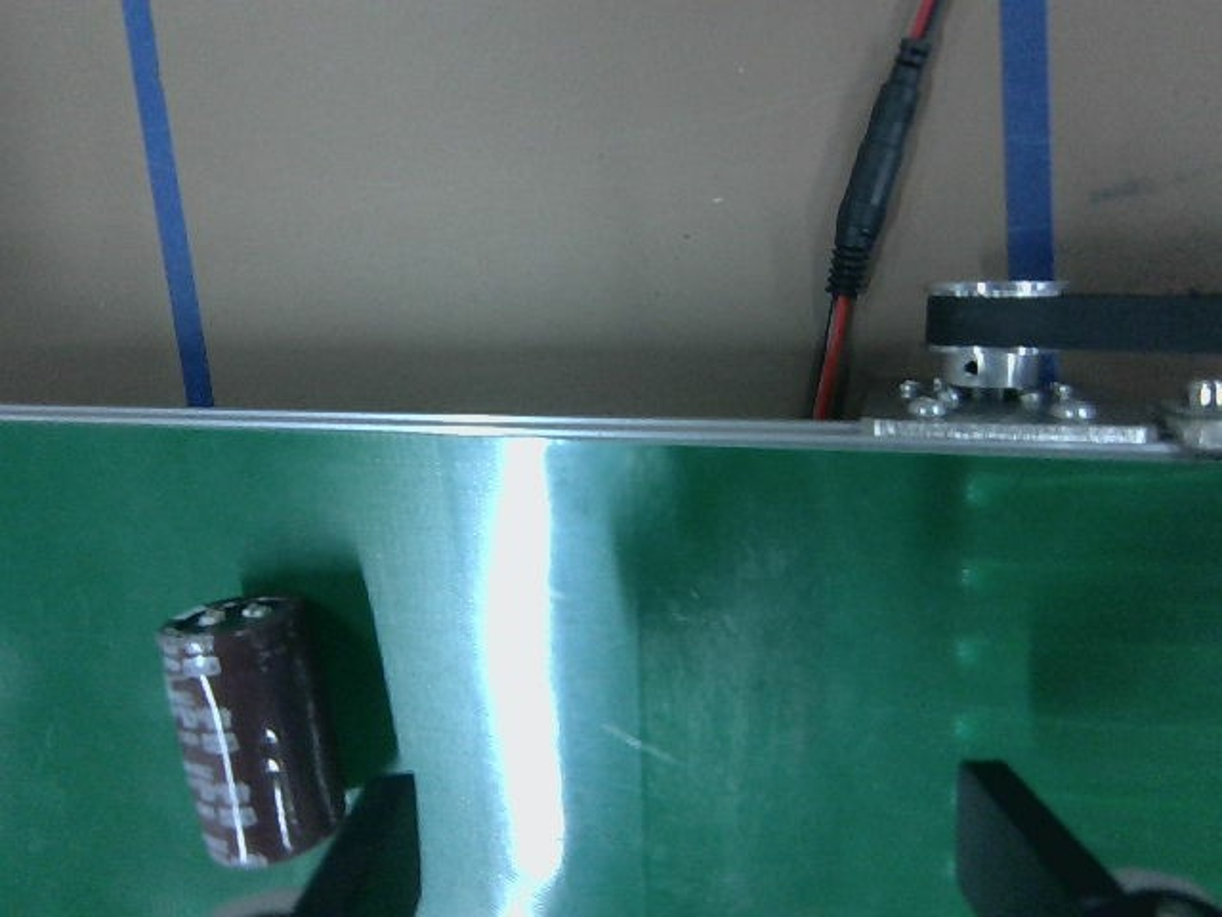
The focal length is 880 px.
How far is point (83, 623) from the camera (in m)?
0.223
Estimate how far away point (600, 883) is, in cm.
19.6
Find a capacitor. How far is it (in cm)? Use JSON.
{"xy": [256, 744], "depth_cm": 19.1}
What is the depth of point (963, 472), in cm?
15.7
